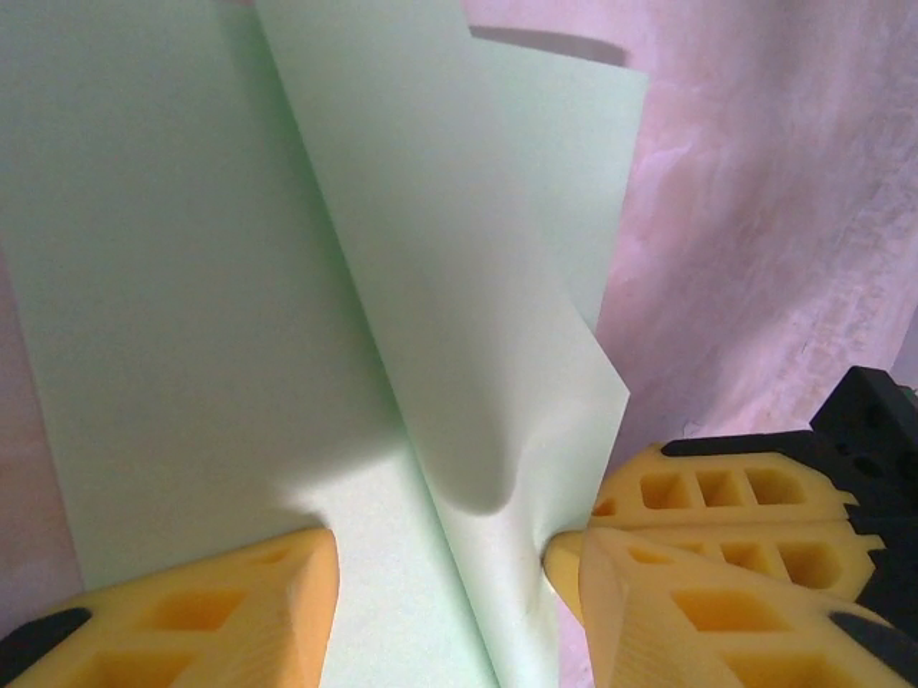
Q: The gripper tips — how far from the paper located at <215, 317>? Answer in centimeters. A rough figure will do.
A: 5 centimeters
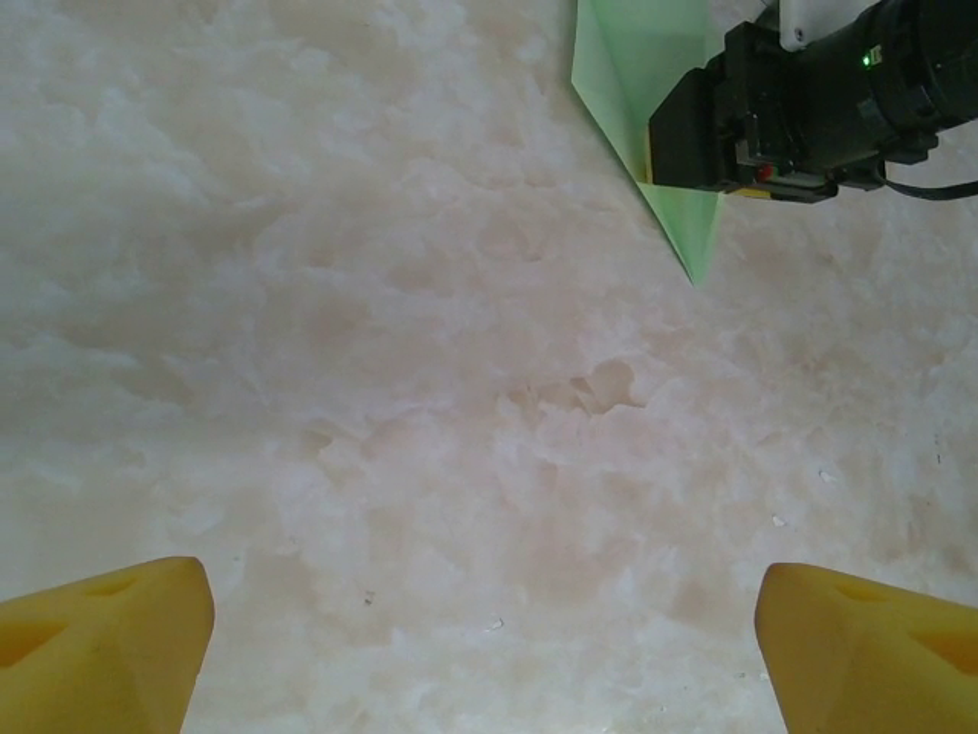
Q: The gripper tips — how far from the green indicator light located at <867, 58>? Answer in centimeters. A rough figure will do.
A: 26 centimeters
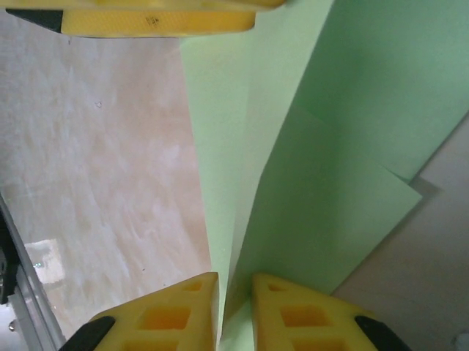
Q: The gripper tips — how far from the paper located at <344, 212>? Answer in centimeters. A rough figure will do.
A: 4 centimeters
